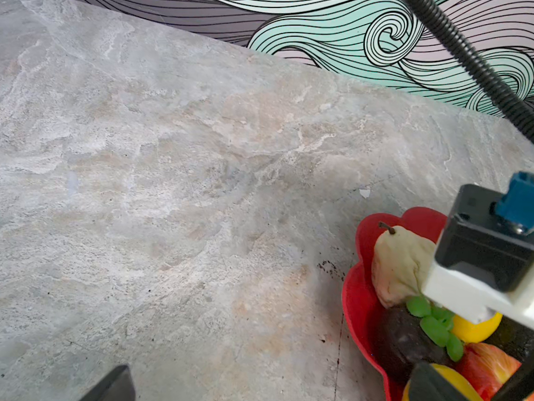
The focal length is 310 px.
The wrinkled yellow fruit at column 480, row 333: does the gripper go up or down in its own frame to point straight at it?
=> Down
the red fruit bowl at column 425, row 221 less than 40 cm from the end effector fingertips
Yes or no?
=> Yes
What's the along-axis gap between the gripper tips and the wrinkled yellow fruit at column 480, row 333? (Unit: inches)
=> 5.6 in
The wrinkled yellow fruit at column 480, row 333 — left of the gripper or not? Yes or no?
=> No
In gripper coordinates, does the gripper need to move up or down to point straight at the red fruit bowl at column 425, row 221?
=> Down
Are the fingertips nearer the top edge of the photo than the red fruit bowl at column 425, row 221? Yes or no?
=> No
